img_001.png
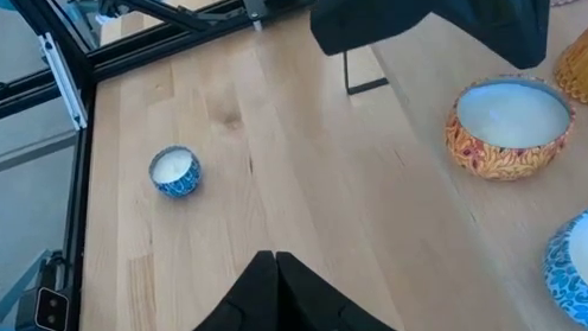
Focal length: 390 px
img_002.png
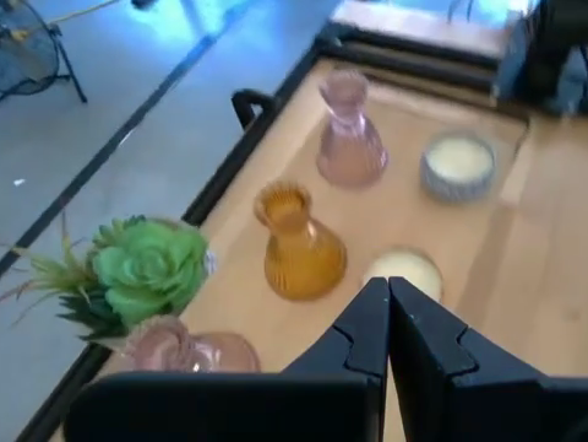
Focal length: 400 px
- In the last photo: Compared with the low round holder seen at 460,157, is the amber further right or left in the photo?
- Left.
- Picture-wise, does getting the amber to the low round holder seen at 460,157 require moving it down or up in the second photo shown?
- Up.
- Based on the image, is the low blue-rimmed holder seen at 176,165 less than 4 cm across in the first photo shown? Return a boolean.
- False
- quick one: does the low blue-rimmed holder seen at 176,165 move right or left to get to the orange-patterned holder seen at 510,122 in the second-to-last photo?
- Right.
